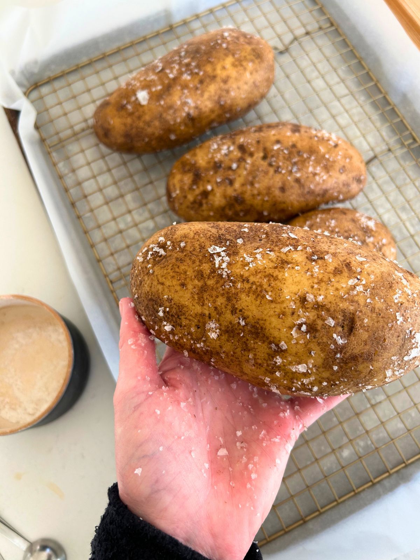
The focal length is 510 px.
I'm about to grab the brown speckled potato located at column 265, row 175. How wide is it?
Something like 6.3 centimeters.

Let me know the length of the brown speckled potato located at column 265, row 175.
Around 13.0 centimeters, longest side.

